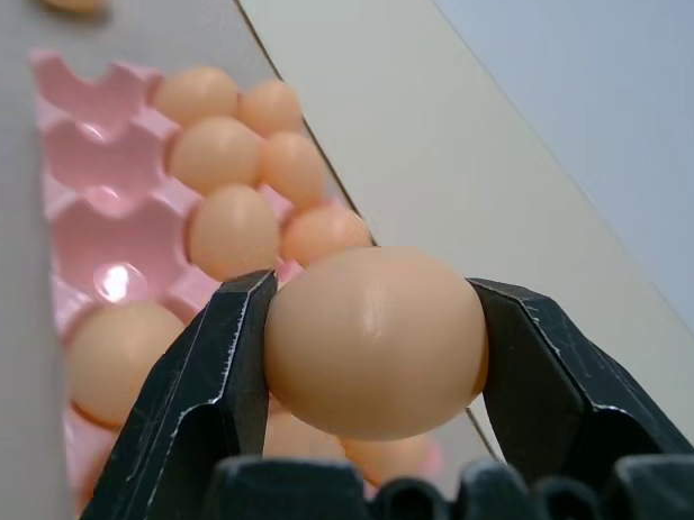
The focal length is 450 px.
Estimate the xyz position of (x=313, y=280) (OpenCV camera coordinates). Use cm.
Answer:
(-0.7, 0.4, 8.8)

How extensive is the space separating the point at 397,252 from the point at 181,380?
1.97 inches

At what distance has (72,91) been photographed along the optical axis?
0.698 ft

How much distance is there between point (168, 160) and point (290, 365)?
6.34 inches

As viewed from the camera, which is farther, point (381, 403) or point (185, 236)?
point (185, 236)

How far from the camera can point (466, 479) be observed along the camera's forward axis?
0.058m

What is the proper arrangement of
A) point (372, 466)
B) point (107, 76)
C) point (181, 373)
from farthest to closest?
point (107, 76) → point (372, 466) → point (181, 373)

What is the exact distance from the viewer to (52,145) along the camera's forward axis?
0.591 ft

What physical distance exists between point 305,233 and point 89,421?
0.116 meters

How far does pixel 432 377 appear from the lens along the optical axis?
0.259 feet

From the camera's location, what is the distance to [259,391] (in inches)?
3.11

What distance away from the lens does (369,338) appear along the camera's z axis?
0.255ft

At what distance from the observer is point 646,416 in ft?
0.199

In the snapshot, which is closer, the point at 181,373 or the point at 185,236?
the point at 181,373

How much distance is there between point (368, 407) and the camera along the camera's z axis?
0.256 feet

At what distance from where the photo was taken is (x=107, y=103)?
219mm

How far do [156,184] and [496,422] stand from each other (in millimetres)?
176

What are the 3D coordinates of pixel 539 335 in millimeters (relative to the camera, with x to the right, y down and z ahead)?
(31, 12, 71)

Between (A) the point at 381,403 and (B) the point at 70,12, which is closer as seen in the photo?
(A) the point at 381,403

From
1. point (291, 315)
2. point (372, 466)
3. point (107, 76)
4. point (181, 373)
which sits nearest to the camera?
point (181, 373)

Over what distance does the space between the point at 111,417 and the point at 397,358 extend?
0.099 metres

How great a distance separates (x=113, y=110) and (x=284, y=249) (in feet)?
0.371

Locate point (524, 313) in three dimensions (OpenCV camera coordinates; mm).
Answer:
(30, 9, 76)
